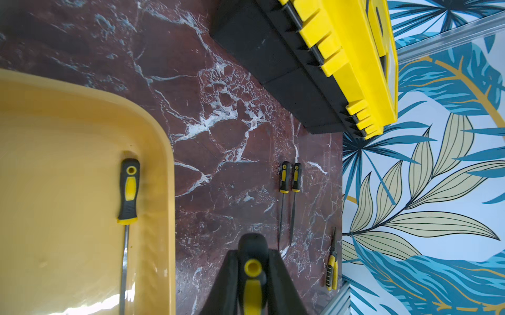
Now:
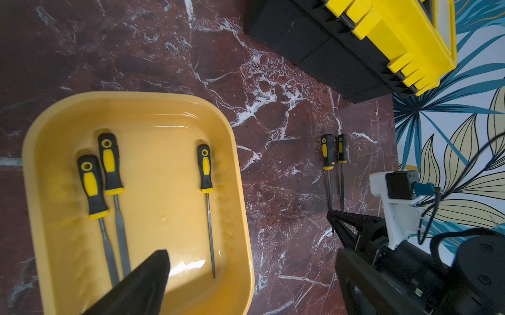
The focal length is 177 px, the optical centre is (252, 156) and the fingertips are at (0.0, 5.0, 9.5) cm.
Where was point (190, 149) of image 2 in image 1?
[113, 163]
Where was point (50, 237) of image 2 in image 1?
out of view
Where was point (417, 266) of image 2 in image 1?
out of view
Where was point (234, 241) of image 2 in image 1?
[155, 291]
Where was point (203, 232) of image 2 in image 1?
[113, 279]
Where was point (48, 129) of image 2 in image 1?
out of view
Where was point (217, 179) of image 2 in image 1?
[145, 207]
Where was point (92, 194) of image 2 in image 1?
out of view
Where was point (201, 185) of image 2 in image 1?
[119, 214]
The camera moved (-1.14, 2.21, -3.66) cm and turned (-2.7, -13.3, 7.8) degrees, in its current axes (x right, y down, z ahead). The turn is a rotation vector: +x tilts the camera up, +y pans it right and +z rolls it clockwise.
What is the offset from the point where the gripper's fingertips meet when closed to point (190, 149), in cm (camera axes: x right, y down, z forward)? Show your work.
Same point in image 1: (113, 163)
Lens distortion: small
With the camera's turn undone = (113, 163) rotated by (2.7, 13.3, -7.8) degrees = (172, 168)
Shift in y = 168 - 149 = 19 px
Pixels from centre = 168 - 156 = 12 px
Depth = (focal length × move down - pixels from centre × move ahead) / shift = (177 × 2.21 - 12 × (-3.66)) / 19 = (391.17 - (-43.92)) / 19 = 435.09 / 19 = 22.9 cm
Right of the camera = (x - centre x) × depth / focal length = (190 - 252) × 22.9 / 177 = -8.0 cm
Down from the camera = (y - centre y) × depth / focal length = (149 - 156) × 22.9 / 177 = -0.9 cm
Offset = (right, down, depth) - fingertips = (-8.0, -0.9, 22.9) - (0.0, 5.0, 9.5) = (-8.0, -5.9, 13.4) cm
Between the fingers? no
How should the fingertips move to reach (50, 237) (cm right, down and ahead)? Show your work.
Same point in image 1: out of view, so can't triangulate
Estimated depth ≈ 13.1 cm
Right of the camera ≈ -15.0 cm
Down from the camera ≈ 5.7 cm
Offset = (right, down, depth) - fingertips = (-15.0, 5.7, 13.1) - (0.0, 5.0, 9.5) = (-15.0, 0.7, 3.6) cm
Between the fingers? no
